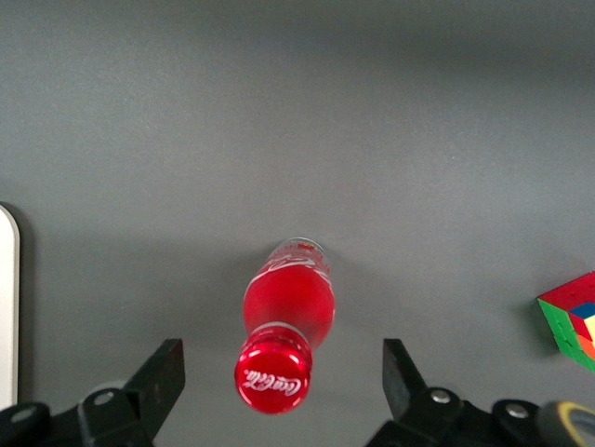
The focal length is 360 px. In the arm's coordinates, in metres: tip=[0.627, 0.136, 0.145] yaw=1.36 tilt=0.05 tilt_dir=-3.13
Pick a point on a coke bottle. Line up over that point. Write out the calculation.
Coke bottle: pixel (284, 320)
Going straight down, the gripper lands at: (279, 347)
Gap right in the image ≈ 0.003 m
Gap up in the image ≈ 0.012 m
Image right, in the arm's axes = (cos(yaw), sin(yaw)) = (cos(1.36), sin(1.36)) = (0.209, 0.978)
Image up, in the arm's axes = (-sin(yaw), cos(yaw)) = (-0.978, 0.209)
Move = gap right × image right + gap up × image up = 0.003 × (0.209, 0.978) + 0.012 × (-0.978, 0.209) = (-0.011, 0.005) m
New position = tip + move = (0.627, 0.136) + (-0.011, 0.005) = (0.616, 0.141) m
Length of the move = √((-0.011)² + 0.005²) = 0.012 m
Lined up before the move (within 0.02 m)? 0.012 < 0.02, so yes
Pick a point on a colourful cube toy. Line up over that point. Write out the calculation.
Colourful cube toy: pixel (573, 317)
Going straight down, the gripper lands at: (279, 347)
Gap right in the image ≈ 0.215 m
Gap up in the image ≈ -0.030 m (measured parallel to the ground, though from here the point appears above the landing spot)
Image right, in the arm's axes = (cos(yaw), sin(yaw)) = (cos(1.36), sin(1.36)) = (0.209, 0.978)
Image up, in the arm's axes = (-sin(yaw), cos(yaw)) = (-0.978, 0.209)
Move = gap right × image right + gap up × image up = 0.215 × (0.209, 0.978) + (-0.030) × (-0.978, 0.209) = (0.074, 0.204) m
New position = tip + move = (0.627, 0.136) + (0.074, 0.204) = (0.701, 0.340) m
Length of the move = √(0.074² + 0.204²) = 0.217 m
Lined up before the move (within 0.02 m)? 0.217 ≥ 0.02, so no
